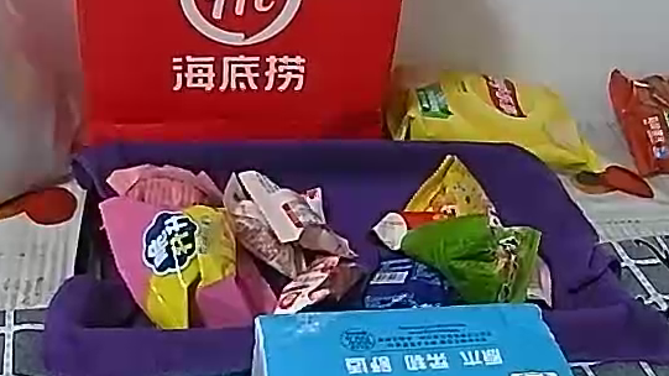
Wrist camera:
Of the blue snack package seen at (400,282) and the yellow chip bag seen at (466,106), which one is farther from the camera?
yellow chip bag

